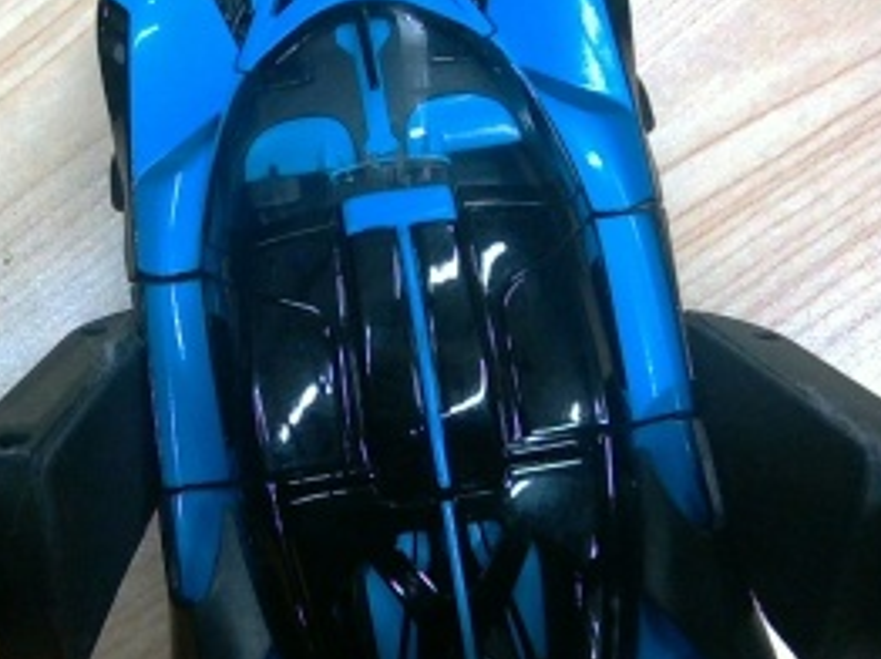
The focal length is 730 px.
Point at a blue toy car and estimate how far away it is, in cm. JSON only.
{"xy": [388, 189], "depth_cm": 7.3}
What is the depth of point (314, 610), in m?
0.07
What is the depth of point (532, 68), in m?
0.08
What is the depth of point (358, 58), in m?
0.08
